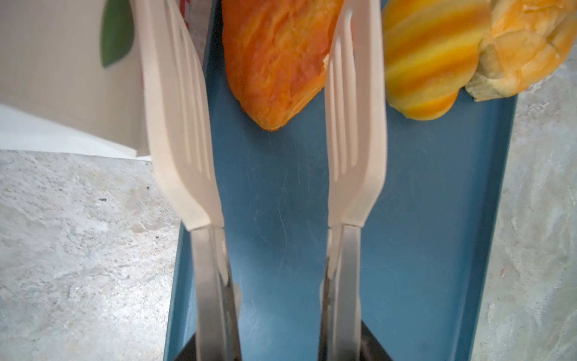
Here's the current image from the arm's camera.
The arm's lateral step to align the jaws with the blue tray at (281, 250) is 0.4 cm to the right.
In the photo, the striped roll at (430, 56) is found to the right of the gripper.
In the tool frame, the up-or-down offset from the tool line to the striped roll at (430, 56) is 10.3 cm up.
The planar move that aligns the end effector with the reddish-brown triangular loaf at (274, 62) is 0.1 cm to the left and 9.9 cm up.
